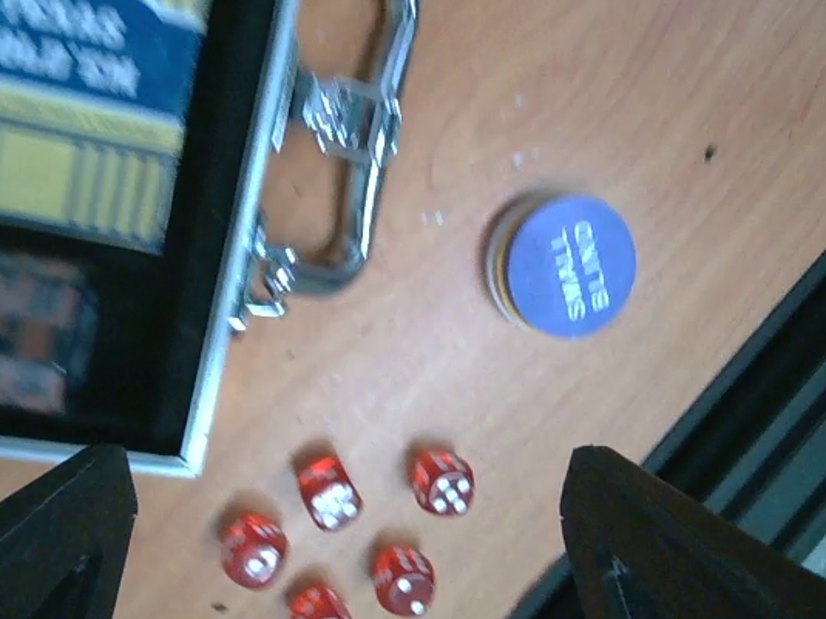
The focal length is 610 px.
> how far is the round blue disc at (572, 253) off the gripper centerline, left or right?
0.073 metres to the right, approximately.
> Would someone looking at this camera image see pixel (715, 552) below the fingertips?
Yes.
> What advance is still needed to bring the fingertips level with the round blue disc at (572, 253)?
About 0.109 metres along the axis.
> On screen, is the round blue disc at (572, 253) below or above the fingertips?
In the frame, the round blue disc at (572, 253) is above the fingertips.
